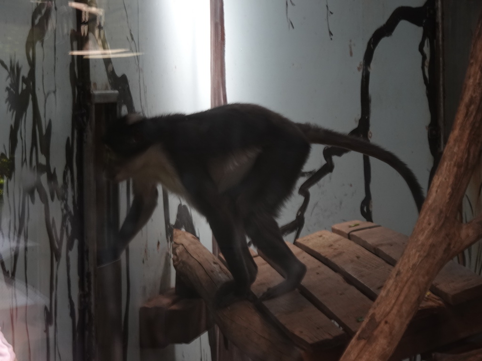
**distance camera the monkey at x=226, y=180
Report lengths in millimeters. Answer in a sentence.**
The estimated depth of the monkey at x=226, y=180 from the camera is 1168 millimeters.

